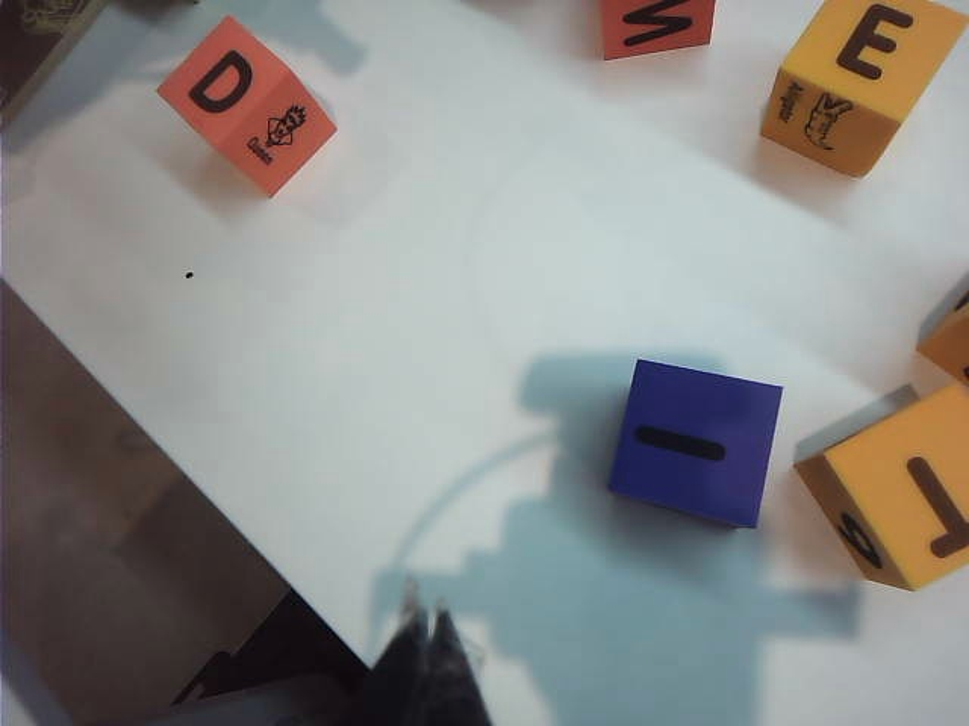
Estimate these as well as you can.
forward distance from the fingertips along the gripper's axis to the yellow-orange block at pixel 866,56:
22.5 cm.
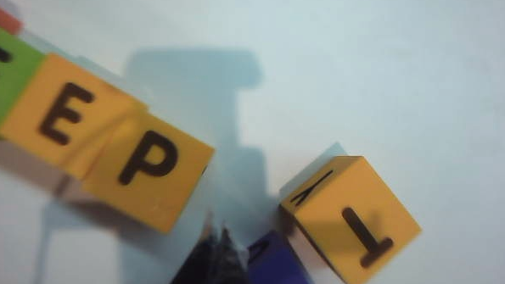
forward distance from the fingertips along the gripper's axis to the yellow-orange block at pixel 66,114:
9.9 cm.
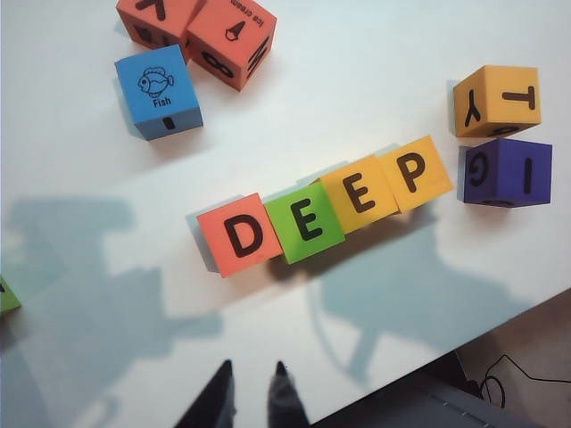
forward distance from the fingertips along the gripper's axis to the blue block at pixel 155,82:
24.8 cm.
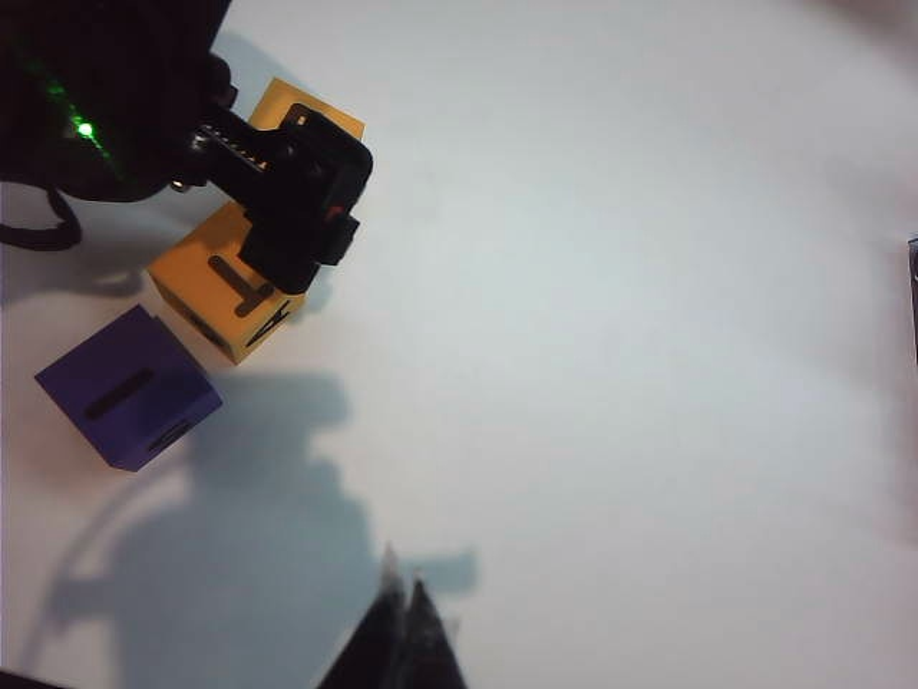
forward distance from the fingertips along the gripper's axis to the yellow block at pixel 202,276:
20.8 cm.
